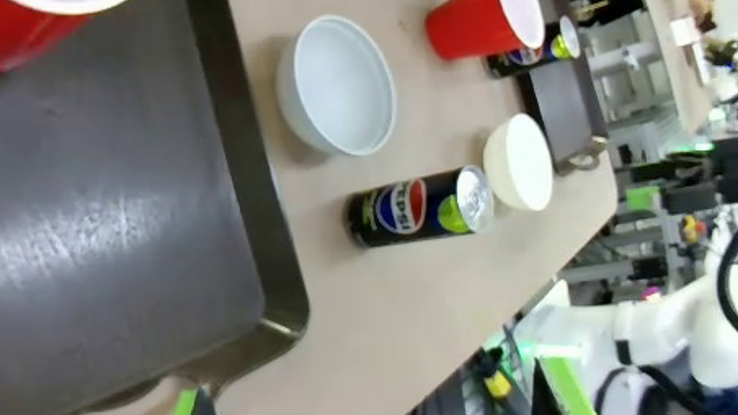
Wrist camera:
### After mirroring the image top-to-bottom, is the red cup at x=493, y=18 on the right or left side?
Right.

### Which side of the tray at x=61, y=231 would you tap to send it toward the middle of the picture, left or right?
Left.

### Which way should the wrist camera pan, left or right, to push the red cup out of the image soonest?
Left.

